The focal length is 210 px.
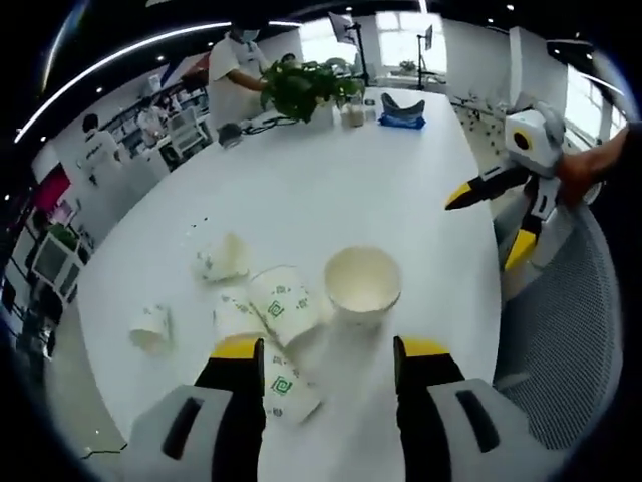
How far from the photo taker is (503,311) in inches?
8.63

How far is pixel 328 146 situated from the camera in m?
0.625

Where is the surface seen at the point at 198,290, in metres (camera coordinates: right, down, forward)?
(-0.221, 0.084, 0.313)

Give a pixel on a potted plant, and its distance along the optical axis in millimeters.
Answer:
(301,85), 562 millimeters

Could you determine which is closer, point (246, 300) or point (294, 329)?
point (294, 329)

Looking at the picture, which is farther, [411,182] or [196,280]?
[411,182]

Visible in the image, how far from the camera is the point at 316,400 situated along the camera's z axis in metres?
0.158

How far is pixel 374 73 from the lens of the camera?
3102 mm

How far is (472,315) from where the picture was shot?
8.78 inches

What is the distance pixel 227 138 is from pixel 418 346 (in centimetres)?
99.0

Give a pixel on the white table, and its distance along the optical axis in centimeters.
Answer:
(301, 171), 53.0 centimeters

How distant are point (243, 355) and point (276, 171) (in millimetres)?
542

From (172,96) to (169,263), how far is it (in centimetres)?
500.5

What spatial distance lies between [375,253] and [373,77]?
404.5cm

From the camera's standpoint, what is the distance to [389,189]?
1.393 ft

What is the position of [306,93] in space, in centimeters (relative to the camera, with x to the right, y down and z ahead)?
(-6.6, -49.9, 59.3)

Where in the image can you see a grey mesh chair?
(572, 331)

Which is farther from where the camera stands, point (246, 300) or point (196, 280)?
point (196, 280)

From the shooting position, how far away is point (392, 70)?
3049 millimetres

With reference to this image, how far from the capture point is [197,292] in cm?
31.0
